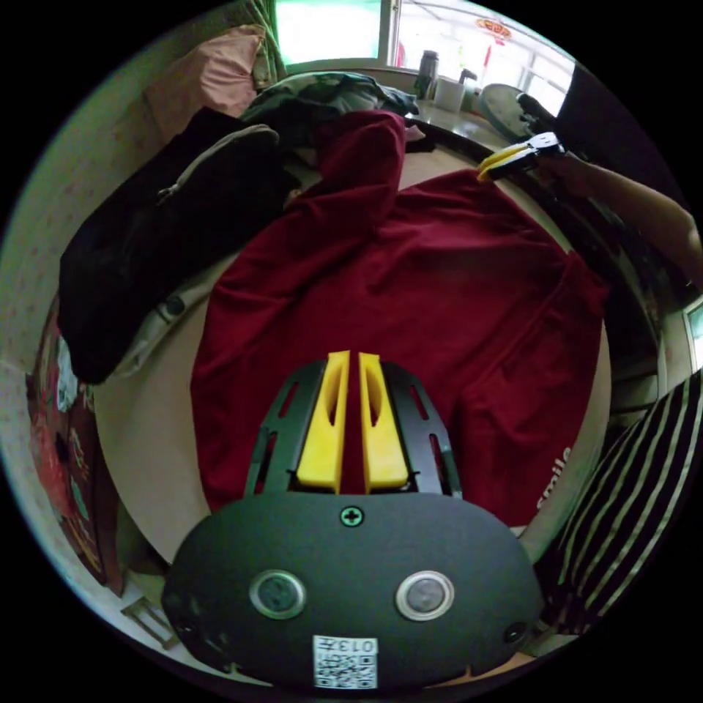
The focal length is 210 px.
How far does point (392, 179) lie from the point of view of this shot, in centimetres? roughly 22.9 centimetres
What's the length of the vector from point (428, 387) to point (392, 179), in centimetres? roughly 29.1 centimetres
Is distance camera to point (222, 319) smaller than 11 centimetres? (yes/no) no
